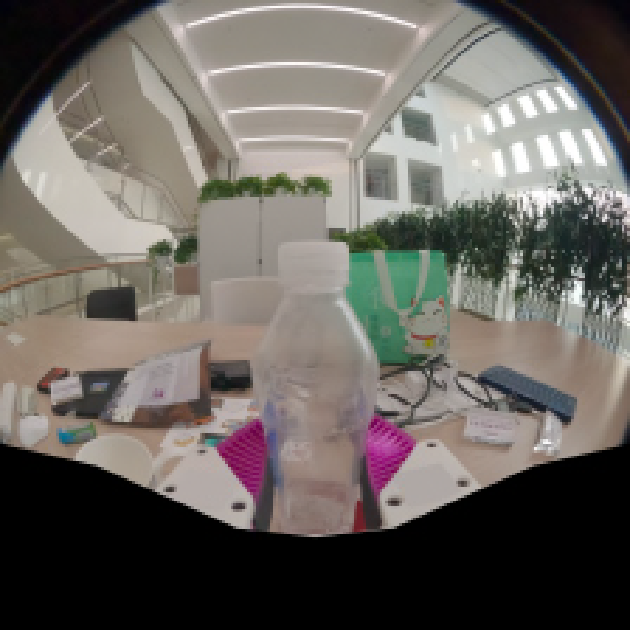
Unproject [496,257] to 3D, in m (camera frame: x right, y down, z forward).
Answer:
(2.101, -0.658, 2.237)

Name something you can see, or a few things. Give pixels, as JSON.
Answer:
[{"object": "clear water bottle", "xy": [316, 381]}]

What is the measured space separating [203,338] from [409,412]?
611mm

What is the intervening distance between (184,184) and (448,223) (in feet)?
20.322

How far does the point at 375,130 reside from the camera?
17.172 feet

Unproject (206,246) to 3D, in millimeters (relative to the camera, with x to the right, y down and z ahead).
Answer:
(-1323, -814, 2677)

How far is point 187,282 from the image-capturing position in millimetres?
2804

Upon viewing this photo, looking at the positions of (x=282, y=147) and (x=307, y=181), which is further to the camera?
(x=282, y=147)

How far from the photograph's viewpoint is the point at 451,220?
2.926 m

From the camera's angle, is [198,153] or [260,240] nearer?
[260,240]

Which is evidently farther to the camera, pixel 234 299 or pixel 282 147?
pixel 282 147

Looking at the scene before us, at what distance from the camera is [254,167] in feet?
22.488

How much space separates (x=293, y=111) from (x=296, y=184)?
467.2 centimetres

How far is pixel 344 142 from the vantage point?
676.9cm

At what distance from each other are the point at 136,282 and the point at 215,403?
483.1cm

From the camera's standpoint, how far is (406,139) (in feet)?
18.541

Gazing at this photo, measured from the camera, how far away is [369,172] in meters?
6.523

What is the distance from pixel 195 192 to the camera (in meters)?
5.757
